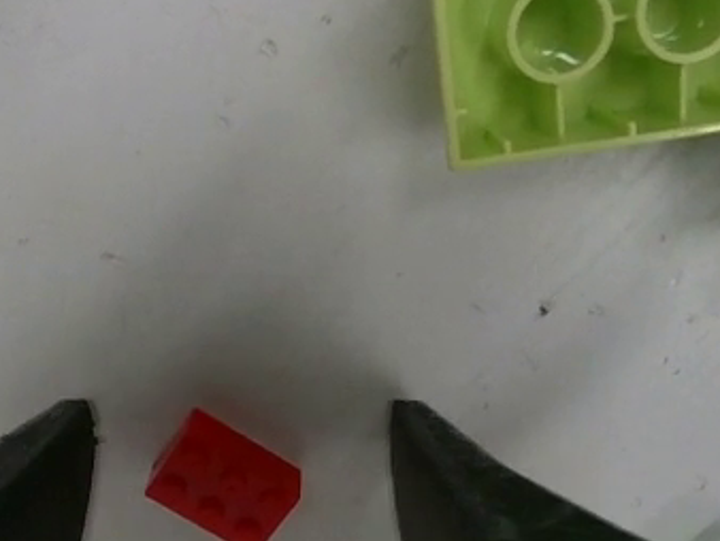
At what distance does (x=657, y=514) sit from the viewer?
15.8 centimetres

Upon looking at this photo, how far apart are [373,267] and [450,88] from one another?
0.132 ft

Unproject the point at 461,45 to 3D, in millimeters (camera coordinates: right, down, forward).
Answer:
(13, -29, 113)

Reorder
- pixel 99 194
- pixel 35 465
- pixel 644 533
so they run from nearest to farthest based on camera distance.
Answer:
pixel 35 465 → pixel 99 194 → pixel 644 533

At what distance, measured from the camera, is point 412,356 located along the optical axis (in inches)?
5.77

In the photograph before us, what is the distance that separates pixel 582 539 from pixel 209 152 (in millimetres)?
82

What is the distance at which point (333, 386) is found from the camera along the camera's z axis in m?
0.15

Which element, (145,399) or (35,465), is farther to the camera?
(145,399)

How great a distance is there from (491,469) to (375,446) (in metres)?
0.05

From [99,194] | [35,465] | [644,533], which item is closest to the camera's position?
[35,465]

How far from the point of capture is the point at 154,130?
133 millimetres

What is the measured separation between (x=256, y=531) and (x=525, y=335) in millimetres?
58

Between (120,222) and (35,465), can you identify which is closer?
(35,465)

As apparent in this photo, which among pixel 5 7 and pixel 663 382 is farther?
pixel 663 382

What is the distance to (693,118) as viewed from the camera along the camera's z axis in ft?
0.38

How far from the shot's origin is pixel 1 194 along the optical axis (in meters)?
0.14

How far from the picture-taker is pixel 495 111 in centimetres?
11.7

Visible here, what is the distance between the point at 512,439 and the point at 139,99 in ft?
0.29

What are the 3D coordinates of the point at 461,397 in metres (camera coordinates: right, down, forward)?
(0.018, 0.023, 0.149)

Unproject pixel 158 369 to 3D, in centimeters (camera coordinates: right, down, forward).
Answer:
(-3.6, 1.8, 14.6)

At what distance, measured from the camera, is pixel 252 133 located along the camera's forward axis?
0.13 metres

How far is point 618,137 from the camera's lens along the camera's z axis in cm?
11.3

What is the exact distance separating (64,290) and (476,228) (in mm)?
71
